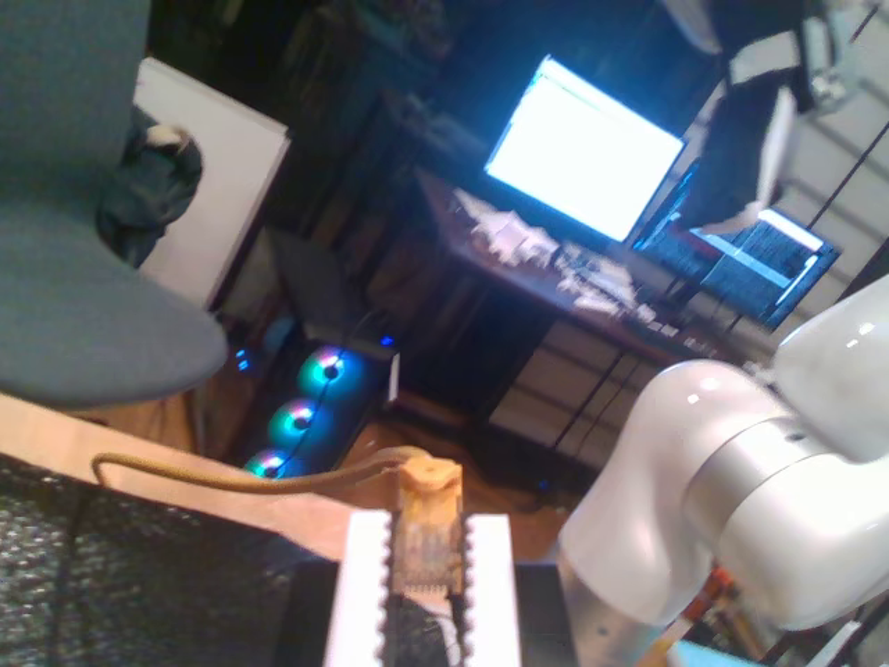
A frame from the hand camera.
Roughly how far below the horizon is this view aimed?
~19 degrees
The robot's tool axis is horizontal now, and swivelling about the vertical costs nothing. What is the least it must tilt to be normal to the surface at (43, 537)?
~90 degrees
